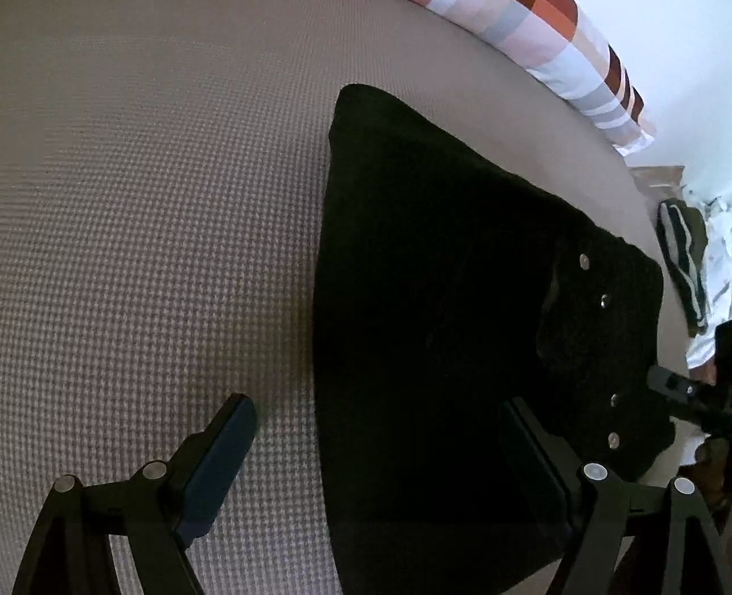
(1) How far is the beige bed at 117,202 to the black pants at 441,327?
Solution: Around 14.0 cm, point to point.
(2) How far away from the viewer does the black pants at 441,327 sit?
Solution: Approximately 13.8 cm.
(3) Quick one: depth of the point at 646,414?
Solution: Depth: 17.7 cm.
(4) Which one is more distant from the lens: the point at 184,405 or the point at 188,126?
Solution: The point at 188,126, it's more distant.
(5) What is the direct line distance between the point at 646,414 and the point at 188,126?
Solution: ~32.4 cm
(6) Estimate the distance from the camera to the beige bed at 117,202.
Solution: About 10.7 cm.
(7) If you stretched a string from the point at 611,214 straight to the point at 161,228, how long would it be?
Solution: About 47.1 cm, straight-line.
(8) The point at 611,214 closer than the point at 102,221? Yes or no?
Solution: No
